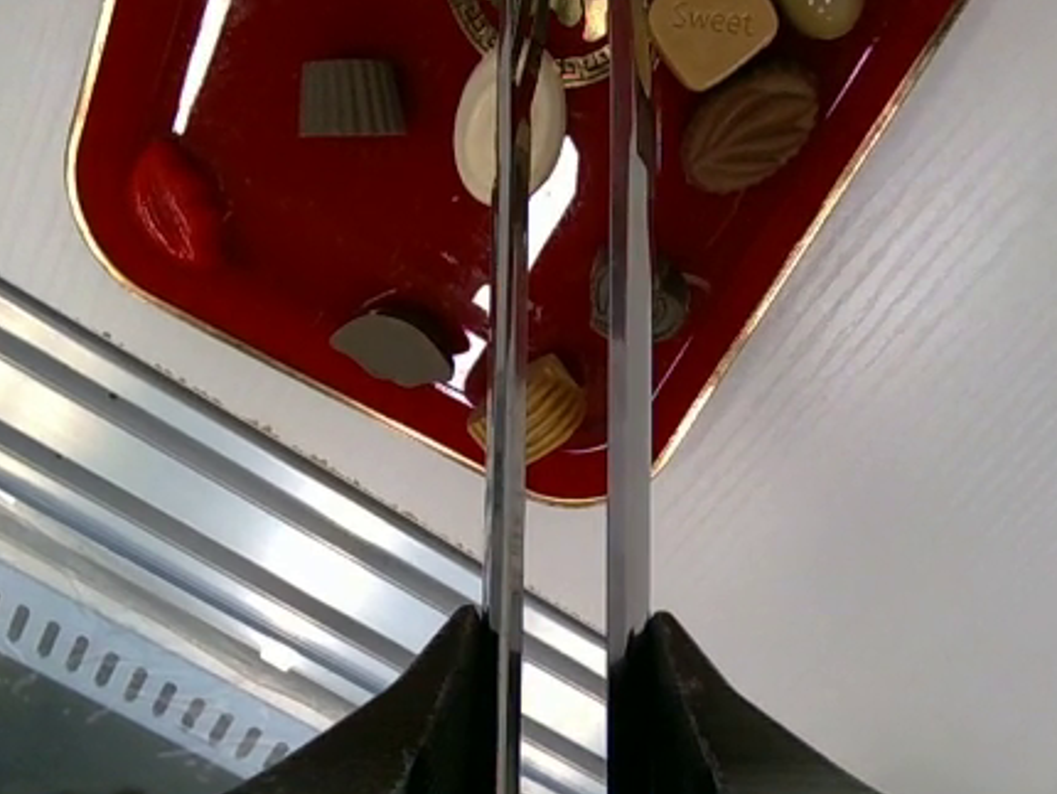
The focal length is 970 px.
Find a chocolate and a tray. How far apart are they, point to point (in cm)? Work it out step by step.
Chocolate: pixel (753, 124), depth ≈ 21.7 cm
Tray: pixel (261, 232), depth ≈ 25.3 cm
Offset in the image plane ≈ 12.4 cm
Depth offset = 25.3 - 21.7 = 3.6 cm
Straight-line distance = √(offset in the image plane² + depth offset²) = √(12.4² + 3.6²) = 12.9 cm
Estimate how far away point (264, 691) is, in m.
0.332
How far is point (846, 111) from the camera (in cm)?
22.0
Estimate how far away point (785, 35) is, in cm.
21.9
